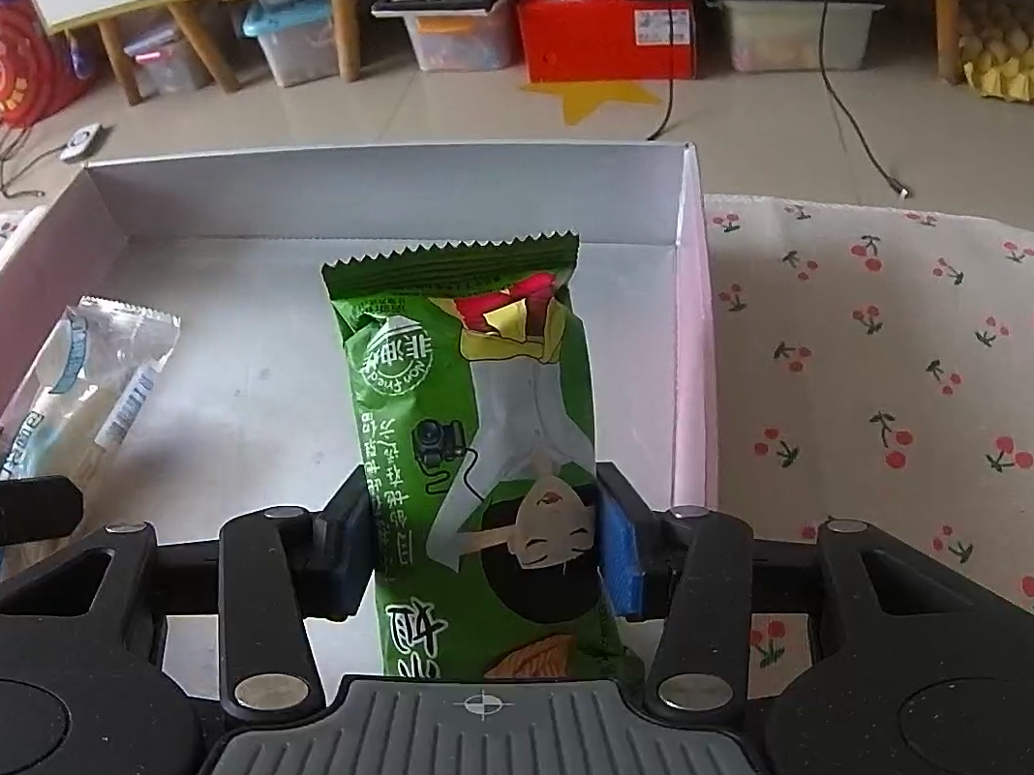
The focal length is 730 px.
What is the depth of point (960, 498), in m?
0.171
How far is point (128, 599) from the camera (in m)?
0.068
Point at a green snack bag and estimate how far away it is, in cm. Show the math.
Pixel: (465, 343)
Endpoints: (368, 483), (594, 451)
Apparent size = sqrt((594 - 368)^2 + (483 - 451)^2) = 228 px
Physical size: about 3.8 cm
Depth = focal length * physical size / apparent size = 730 * 3.8 / 228 = 12.2 cm
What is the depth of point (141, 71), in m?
1.123
